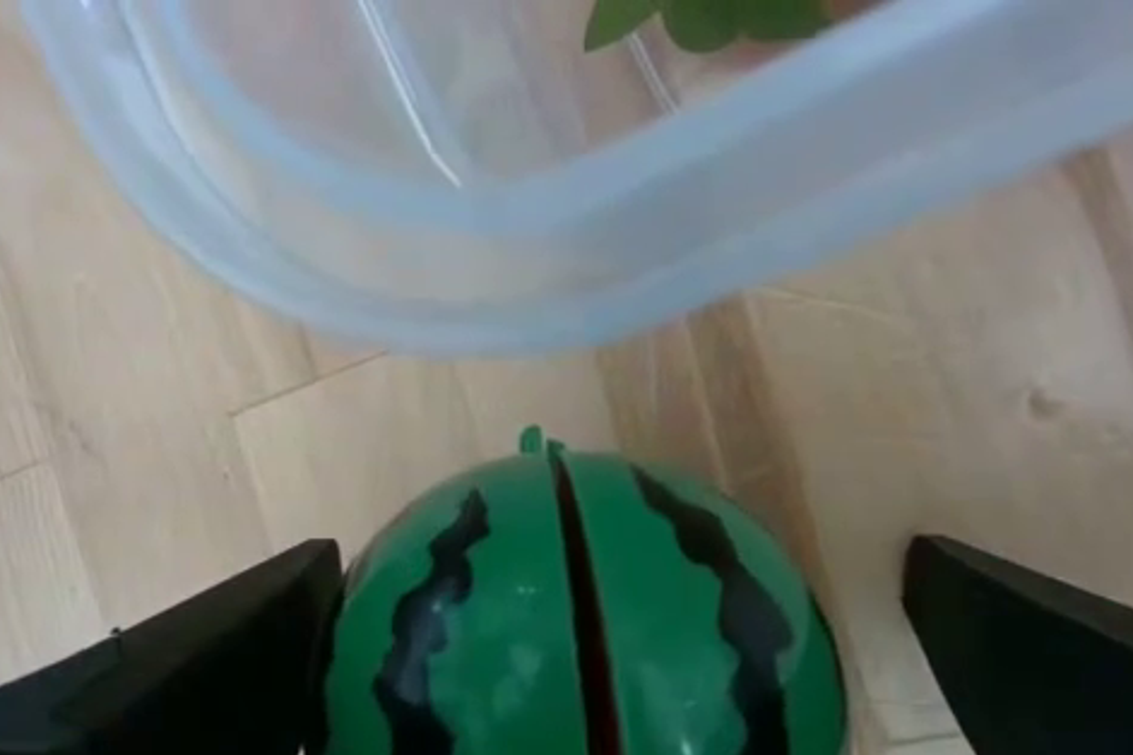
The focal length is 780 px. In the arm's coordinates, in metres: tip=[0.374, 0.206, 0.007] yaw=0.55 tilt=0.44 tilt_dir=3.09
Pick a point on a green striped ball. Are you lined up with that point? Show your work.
Green striped ball: at (583, 650)
Where the gripper would land: (624, 568)
Error right in the picture ≈ 0.006 m (measured in the arm's xy plane; from this camera angle, the point appears left of the landing spot)
Error up in the picture ≈ 0.001 m
Picture right, in the arm's axes = (cos(yaw), sin(yaw)) = (cos(0.55), sin(0.55)) = (0.853, 0.523)
Picture up, in the arm's axes = (-sin(yaw), cos(yaw)) = (-0.523, 0.853)
Move = error right · picture right + error up · picture up = 0.006 · (0.853, 0.523) + 0.001 · (-0.523, 0.853) = (0.005, 0.004) m
New position = tip + move = (0.374, 0.206) + (0.005, 0.004) = (0.379, 0.210) m
Length of the move = √(0.005² + 0.004²) = 0.006 m
Lined up (within 0.02 m)? 0.006 < 0.02, so yes
